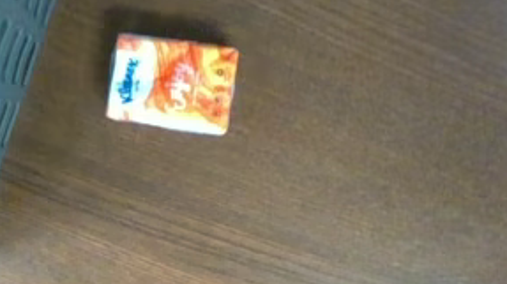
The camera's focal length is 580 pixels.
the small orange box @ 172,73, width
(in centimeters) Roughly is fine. 7 cm wide.
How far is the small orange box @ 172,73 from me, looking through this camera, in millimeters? Maybe 348 mm.
